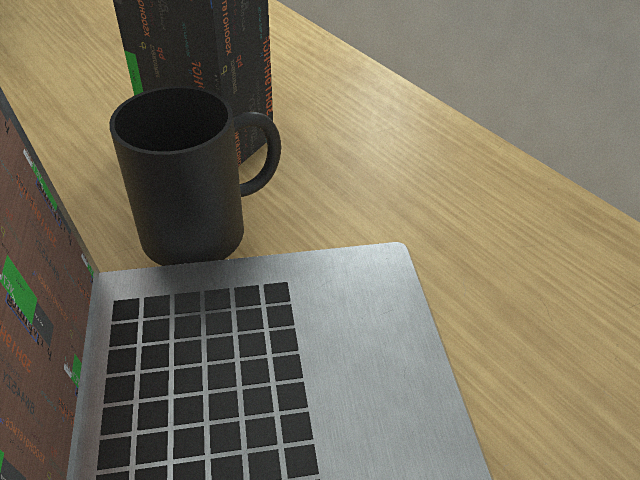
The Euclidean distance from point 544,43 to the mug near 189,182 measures 55.4 centimetres.
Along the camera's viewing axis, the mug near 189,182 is 36.8 centimetres out.
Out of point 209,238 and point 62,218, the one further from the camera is point 209,238.
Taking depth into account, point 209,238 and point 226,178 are 4.5 centimetres apart.
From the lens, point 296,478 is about 30.7 centimetres away.
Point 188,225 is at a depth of 39.2 centimetres.
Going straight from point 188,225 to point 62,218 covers 7.6 centimetres.
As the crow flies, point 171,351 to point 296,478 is 10.7 centimetres.
